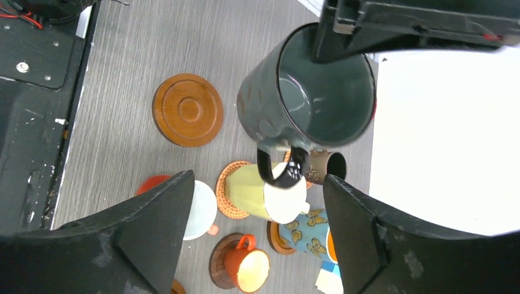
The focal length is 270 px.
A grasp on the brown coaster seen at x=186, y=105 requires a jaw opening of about 10.7cm.
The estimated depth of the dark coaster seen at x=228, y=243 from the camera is 43.2cm.
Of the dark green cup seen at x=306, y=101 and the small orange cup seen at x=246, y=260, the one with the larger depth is the small orange cup.
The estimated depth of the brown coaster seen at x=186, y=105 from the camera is 39.2cm.
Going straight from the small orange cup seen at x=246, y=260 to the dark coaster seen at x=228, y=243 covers 5.5cm.
